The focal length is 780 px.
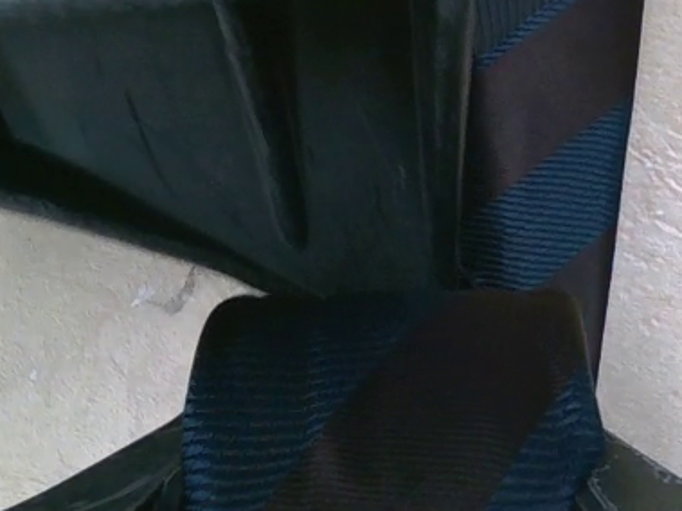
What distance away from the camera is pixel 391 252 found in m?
0.114

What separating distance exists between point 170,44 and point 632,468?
0.238 feet

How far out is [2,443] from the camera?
0.564 ft

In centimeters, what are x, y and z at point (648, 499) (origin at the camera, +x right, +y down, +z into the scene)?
(3.3, 2.6, 7.9)

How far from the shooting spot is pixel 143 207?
106 millimetres

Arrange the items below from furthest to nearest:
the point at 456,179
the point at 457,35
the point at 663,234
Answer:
the point at 663,234 > the point at 456,179 > the point at 457,35

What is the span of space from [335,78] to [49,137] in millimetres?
35

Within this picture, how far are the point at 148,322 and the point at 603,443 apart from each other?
10.3 centimetres

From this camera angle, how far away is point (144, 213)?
4.19 inches

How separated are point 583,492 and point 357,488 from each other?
27 mm

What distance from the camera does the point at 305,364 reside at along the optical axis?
0.346 ft

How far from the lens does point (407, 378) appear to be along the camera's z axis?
10.3cm

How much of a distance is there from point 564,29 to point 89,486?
0.121 m

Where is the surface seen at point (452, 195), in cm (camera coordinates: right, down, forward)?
(1.5, -0.8, 10.4)

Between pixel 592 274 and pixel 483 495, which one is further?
pixel 592 274

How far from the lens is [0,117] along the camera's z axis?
95 millimetres

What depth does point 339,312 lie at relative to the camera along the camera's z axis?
4.41 inches

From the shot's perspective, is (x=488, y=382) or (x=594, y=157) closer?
(x=488, y=382)

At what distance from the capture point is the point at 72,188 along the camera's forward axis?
10.1cm

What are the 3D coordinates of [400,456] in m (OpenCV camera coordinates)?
(0.008, 0.025, 0.097)

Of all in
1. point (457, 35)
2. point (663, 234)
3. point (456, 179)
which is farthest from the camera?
point (663, 234)

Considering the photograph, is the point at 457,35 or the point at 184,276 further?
the point at 184,276
